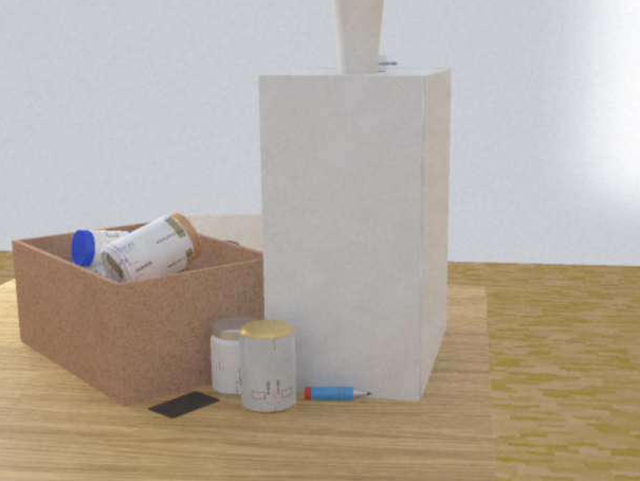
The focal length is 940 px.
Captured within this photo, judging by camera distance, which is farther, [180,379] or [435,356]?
[435,356]

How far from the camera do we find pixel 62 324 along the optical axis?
1414mm

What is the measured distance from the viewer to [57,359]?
145.2 centimetres

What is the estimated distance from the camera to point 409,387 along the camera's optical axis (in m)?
1.282

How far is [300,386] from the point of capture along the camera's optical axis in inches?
51.90

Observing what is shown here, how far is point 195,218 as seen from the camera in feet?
9.622

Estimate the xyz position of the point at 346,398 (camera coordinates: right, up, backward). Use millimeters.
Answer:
(36, -216, -1282)

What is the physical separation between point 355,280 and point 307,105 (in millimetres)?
241

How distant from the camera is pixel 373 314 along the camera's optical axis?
127.2 centimetres

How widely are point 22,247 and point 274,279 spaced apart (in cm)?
45.9

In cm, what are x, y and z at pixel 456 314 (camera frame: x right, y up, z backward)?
(24.7, -13.3, -169.5)

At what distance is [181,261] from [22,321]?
305 mm

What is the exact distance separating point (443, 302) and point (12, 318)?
77.2 cm

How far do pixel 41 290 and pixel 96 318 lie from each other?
0.646 feet

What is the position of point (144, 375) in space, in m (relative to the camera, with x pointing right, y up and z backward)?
(-0.239, -0.184, -1.290)

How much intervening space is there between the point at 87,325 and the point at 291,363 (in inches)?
12.13

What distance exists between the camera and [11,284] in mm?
1949

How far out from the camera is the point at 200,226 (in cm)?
293.9

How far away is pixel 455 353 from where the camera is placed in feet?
4.855
